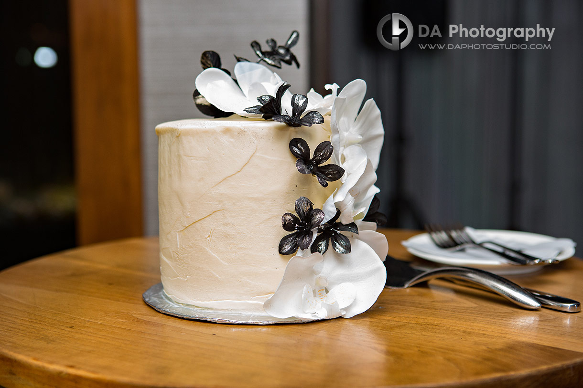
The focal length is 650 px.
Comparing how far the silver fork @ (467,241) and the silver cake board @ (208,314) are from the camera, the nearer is the silver cake board.
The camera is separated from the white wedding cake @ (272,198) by 53.2 cm.
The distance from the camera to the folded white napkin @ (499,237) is 80.1 cm.
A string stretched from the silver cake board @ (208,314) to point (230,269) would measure 4.0 cm.
